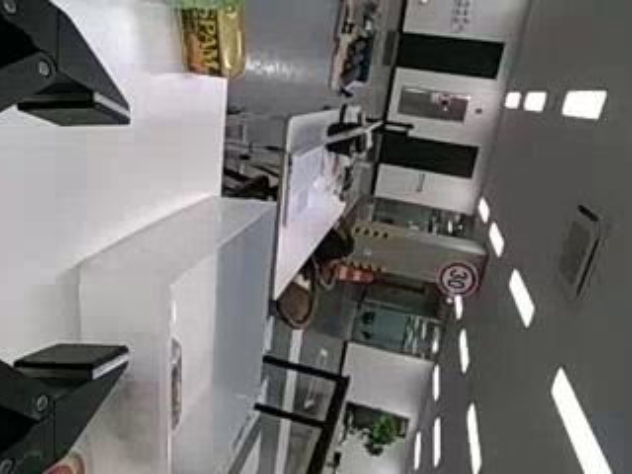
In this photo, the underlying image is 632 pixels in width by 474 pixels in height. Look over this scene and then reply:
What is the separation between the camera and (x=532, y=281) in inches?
211.39

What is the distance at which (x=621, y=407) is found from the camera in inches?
115.56

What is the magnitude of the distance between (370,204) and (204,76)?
33.066 feet

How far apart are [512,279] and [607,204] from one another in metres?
2.491

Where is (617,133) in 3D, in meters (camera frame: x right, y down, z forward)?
(2.733, -0.943, 3.836)

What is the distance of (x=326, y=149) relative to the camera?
5.514 ft

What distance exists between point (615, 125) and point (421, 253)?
16.213ft

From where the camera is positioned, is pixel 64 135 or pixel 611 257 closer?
pixel 64 135

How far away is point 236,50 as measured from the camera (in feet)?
1.526

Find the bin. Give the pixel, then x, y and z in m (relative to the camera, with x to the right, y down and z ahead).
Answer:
(125, 287), at (-0.156, 0.041, 0.348)

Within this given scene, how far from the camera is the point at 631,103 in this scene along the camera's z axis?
3.695 m

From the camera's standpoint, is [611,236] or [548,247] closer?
[611,236]

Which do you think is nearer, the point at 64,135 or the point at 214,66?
the point at 64,135

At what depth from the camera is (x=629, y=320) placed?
10.044ft

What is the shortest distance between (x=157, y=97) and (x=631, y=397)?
3555 millimetres

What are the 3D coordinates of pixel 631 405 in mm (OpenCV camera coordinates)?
(2113, 1135, 2840)

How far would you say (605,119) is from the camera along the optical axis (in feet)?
13.598

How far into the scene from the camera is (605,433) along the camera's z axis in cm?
306.3
